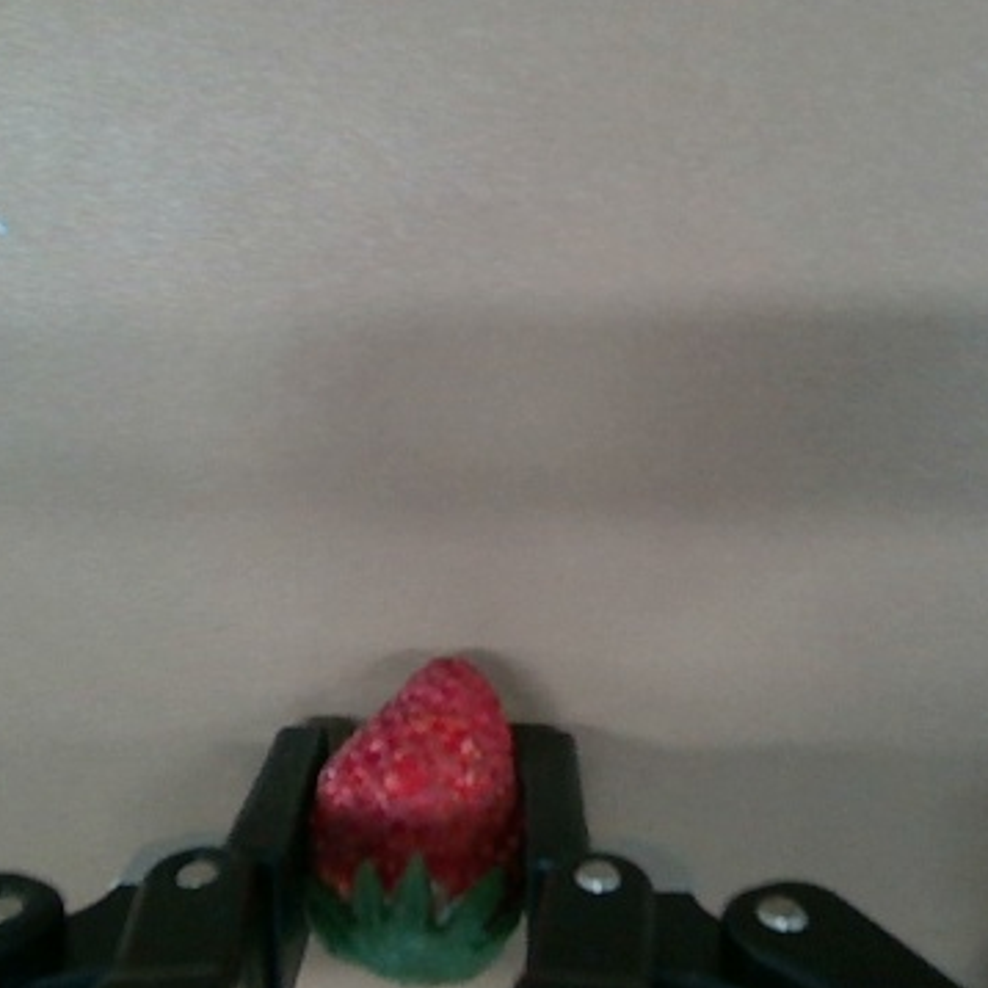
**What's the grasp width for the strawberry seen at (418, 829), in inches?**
1.1 inches.

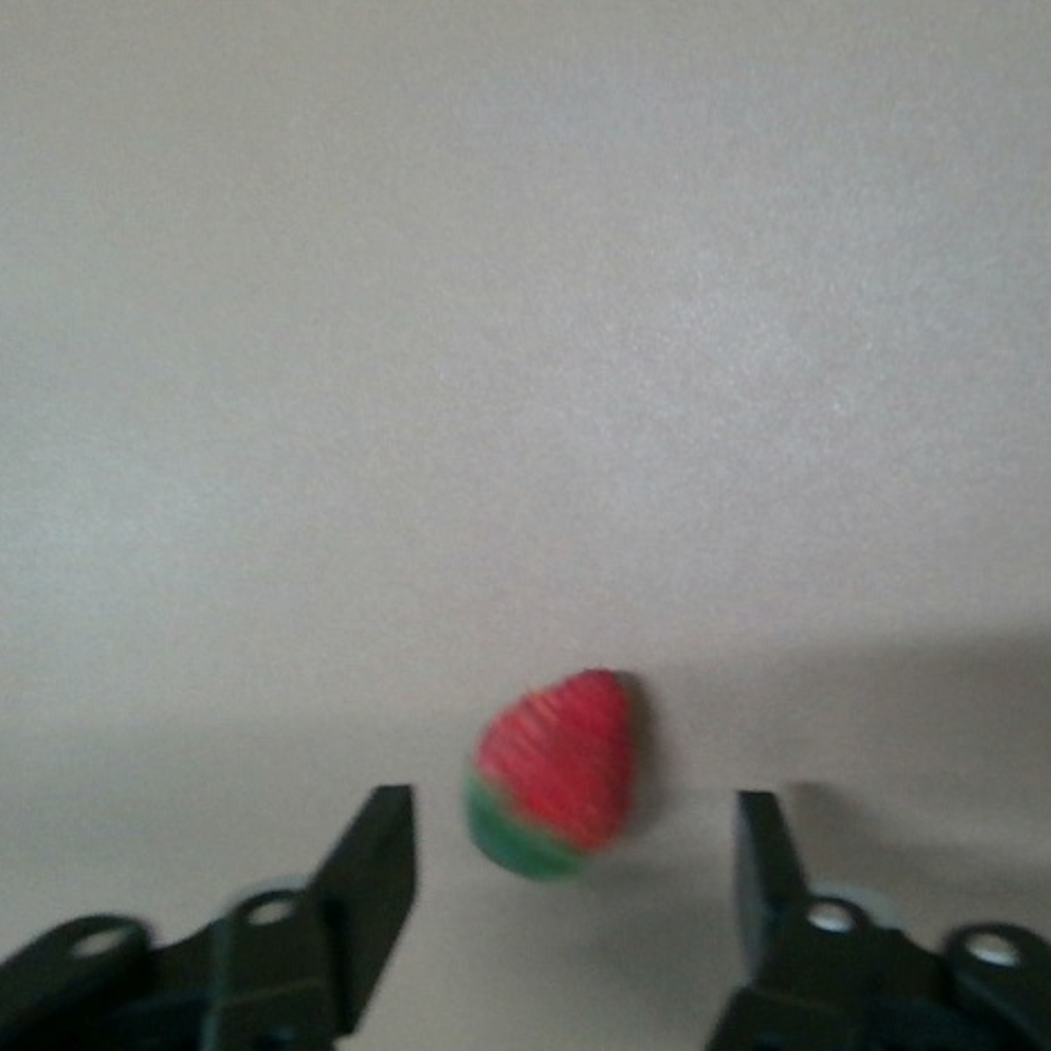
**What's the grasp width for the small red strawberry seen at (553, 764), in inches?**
1.3 inches.

